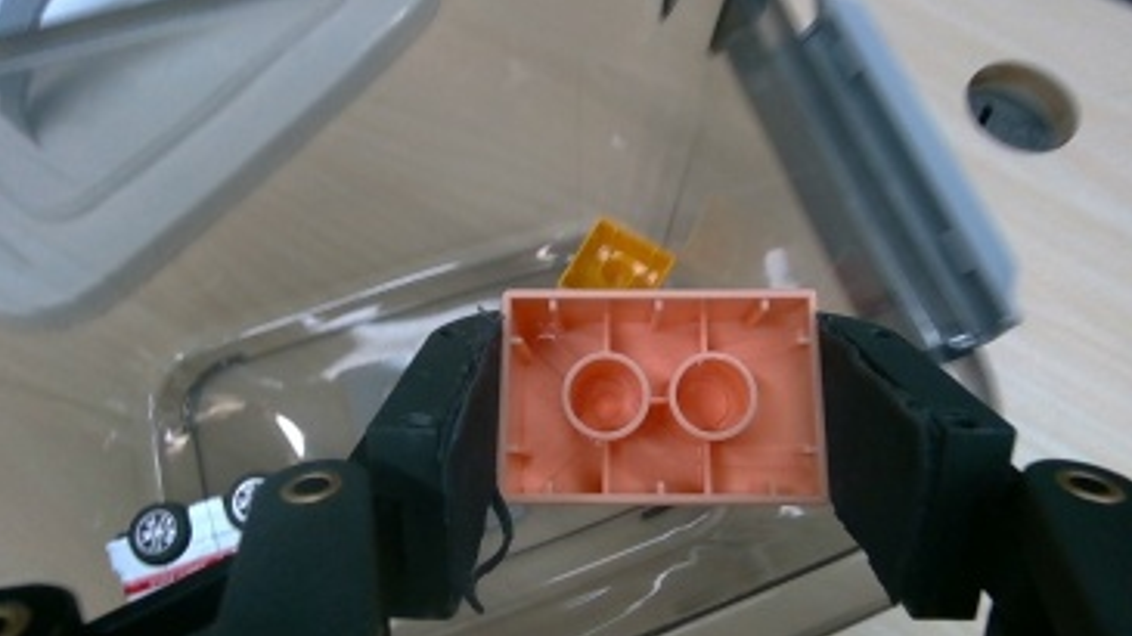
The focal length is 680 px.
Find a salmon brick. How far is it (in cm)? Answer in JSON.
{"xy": [659, 398], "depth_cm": 9.2}
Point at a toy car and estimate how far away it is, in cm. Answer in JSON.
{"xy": [178, 541], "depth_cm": 18.8}
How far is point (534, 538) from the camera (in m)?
0.232
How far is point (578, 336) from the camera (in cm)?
9.7
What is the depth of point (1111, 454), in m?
0.245
